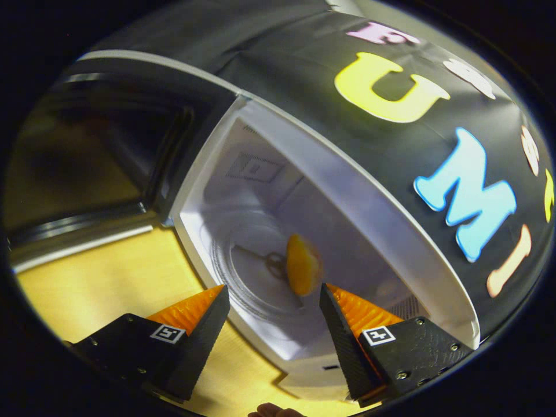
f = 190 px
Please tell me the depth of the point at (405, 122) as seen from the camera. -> roughly 0.36 m
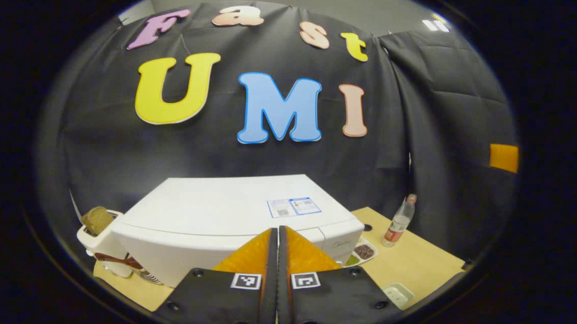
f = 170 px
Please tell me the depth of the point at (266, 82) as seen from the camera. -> roughly 0.56 m
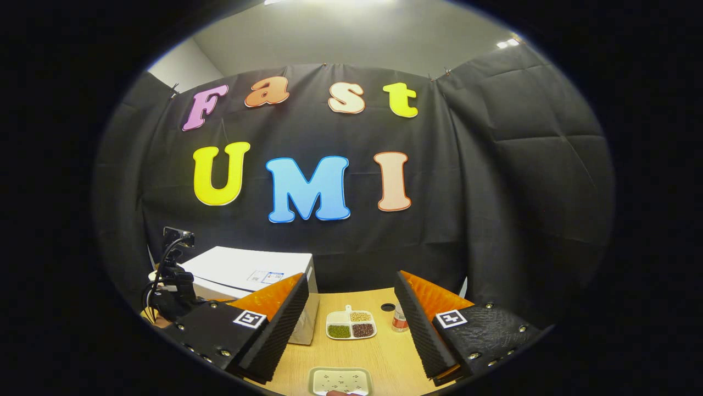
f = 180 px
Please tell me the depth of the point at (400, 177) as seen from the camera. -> roughly 0.74 m
